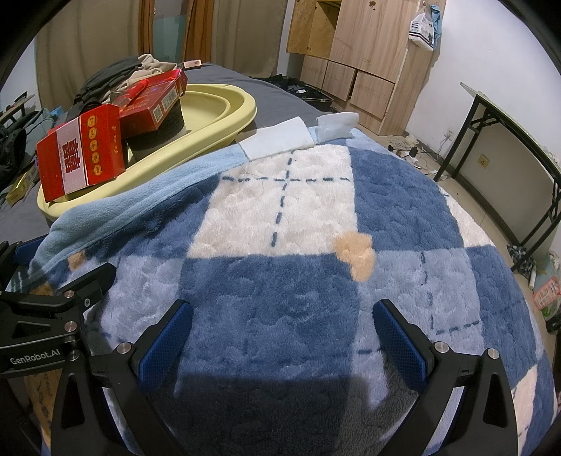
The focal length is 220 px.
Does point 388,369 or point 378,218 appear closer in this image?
point 388,369

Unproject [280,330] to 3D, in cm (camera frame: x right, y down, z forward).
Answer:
(0.0, 4.2, 9.7)

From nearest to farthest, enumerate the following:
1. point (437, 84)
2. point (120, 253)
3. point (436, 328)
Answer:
point (436, 328) < point (120, 253) < point (437, 84)

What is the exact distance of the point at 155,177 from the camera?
0.141 m

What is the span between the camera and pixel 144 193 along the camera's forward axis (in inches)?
5.21

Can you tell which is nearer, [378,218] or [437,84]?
[378,218]

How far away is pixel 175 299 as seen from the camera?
0.104 metres

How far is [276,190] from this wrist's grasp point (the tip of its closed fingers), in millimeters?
77

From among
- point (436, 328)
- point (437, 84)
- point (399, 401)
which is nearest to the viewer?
point (399, 401)

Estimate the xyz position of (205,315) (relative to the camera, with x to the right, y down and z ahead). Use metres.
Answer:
(-0.037, 0.037, 0.100)

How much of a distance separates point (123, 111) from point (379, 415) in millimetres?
261

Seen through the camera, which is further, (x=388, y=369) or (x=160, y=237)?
(x=160, y=237)

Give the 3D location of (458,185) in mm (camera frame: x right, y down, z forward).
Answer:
(1362, -425, 1222)

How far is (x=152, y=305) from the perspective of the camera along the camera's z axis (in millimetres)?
100

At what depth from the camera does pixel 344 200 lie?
0.495 feet

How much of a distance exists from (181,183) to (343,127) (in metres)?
0.187

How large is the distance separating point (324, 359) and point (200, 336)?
0.195 ft

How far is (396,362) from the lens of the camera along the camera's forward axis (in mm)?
74

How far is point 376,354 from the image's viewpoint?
0.089 meters

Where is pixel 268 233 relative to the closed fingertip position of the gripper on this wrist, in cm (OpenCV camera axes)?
(-0.8, -4.1, 0.3)

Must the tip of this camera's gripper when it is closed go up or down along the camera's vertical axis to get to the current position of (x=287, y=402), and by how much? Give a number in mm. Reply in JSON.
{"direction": "down", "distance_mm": 34}

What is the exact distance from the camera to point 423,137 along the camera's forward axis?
1.421m

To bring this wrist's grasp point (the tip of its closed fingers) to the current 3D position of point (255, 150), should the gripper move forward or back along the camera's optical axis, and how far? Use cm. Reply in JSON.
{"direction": "forward", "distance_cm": 4.7}

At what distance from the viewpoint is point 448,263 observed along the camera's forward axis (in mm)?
122

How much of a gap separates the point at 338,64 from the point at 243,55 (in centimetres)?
83.9

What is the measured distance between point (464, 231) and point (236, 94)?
28.6 cm

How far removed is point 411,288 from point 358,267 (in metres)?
0.036
